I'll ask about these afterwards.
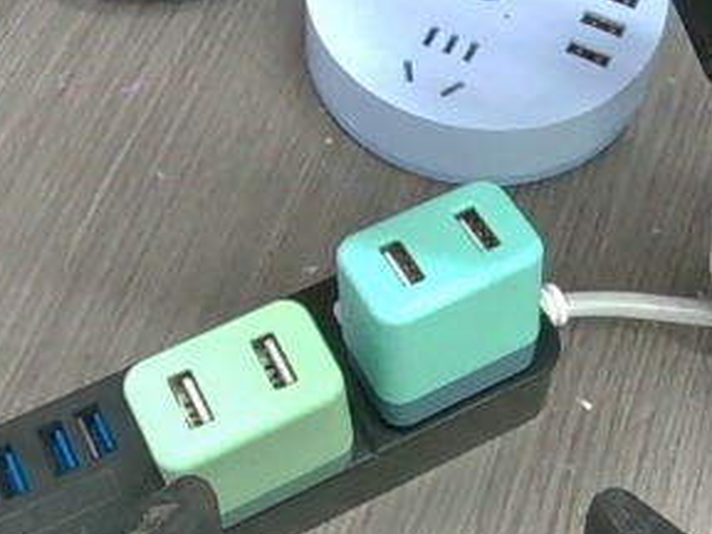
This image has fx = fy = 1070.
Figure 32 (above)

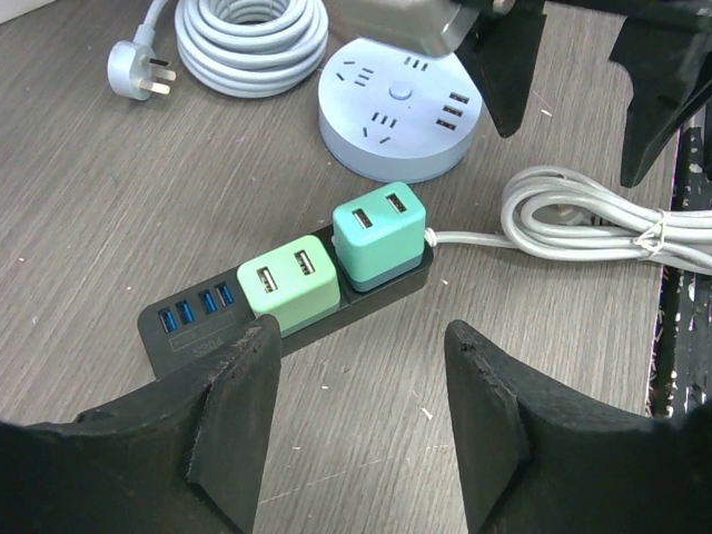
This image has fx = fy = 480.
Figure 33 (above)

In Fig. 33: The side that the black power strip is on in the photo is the left.
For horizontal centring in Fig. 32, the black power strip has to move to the right.
